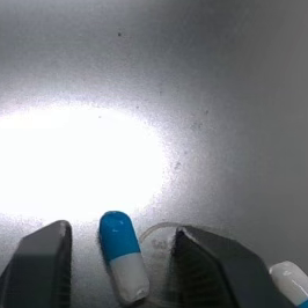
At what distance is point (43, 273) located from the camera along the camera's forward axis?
0.231 ft

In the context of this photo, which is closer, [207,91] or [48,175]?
[48,175]

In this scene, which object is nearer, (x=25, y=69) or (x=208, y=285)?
(x=208, y=285)

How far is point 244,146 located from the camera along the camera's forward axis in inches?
4.89

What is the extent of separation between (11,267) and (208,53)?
0.09 metres

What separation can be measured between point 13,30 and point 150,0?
0.04m

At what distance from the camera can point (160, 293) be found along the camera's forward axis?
102 mm

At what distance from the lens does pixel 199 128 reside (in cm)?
12.3

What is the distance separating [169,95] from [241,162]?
0.03m

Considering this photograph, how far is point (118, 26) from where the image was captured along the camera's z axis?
0.432ft

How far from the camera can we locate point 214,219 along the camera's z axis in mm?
114

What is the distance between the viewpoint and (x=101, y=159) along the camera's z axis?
0.11 meters

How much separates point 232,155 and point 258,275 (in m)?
0.05

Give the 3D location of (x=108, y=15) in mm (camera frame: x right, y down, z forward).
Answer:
(-14, -39, 133)

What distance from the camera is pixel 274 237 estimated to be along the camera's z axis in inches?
4.54

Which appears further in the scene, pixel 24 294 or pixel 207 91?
pixel 207 91

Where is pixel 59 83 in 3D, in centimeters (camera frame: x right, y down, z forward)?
(-2.5, -1.8, 11.9)
